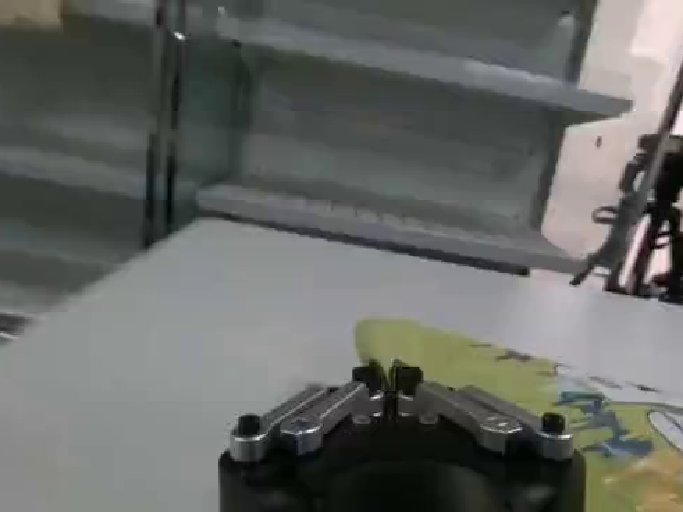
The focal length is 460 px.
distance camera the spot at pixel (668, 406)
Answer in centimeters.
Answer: about 30.9 cm
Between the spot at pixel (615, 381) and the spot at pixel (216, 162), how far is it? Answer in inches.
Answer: about 40.8 in
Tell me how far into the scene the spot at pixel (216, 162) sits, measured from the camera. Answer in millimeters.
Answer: about 1172 mm
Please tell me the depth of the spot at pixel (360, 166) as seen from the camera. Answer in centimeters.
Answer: about 135.9 cm
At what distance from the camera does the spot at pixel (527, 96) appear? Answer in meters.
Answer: about 0.963 m
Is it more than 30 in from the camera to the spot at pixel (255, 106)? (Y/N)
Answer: Y
